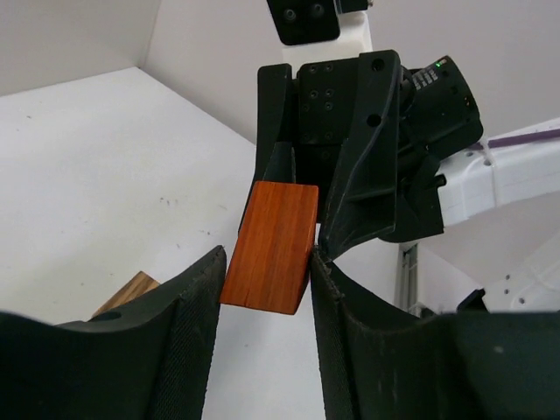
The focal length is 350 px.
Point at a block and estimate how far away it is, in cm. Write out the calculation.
Position in the image: (267, 273)
Opposite edges: (238, 239), (310, 252)
Apparent size = √((310 − 238)² + (252 − 239)²) = 73 px
Real size ≈ 3.0 cm
Distance from the camera = focal length × real size / apparent size = 350 × 3.0 / 73 = 14.4 cm
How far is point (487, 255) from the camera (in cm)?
72.1
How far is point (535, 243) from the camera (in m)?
0.67
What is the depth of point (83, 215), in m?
0.43
